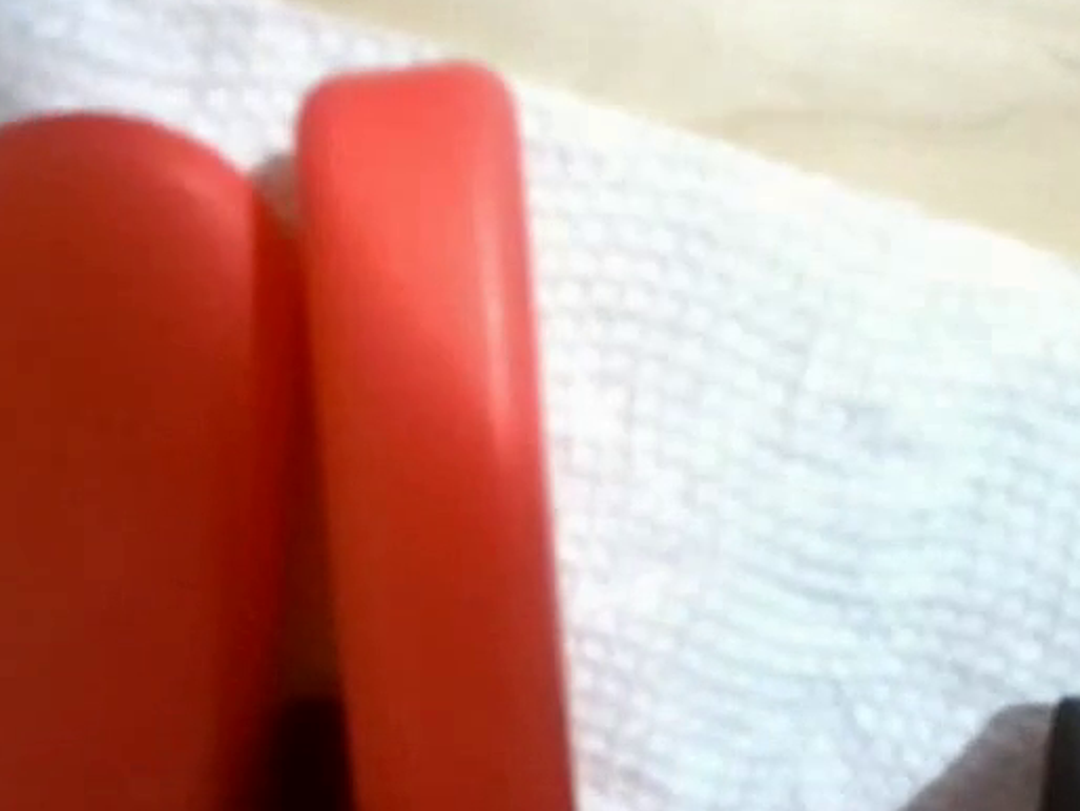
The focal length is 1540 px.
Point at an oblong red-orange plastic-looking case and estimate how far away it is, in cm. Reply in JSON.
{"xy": [414, 240], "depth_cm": 13.7}
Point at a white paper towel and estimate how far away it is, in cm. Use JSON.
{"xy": [957, 492], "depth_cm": 17.1}
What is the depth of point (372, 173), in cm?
13.8
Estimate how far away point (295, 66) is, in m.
0.158
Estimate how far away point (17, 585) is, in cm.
13.7
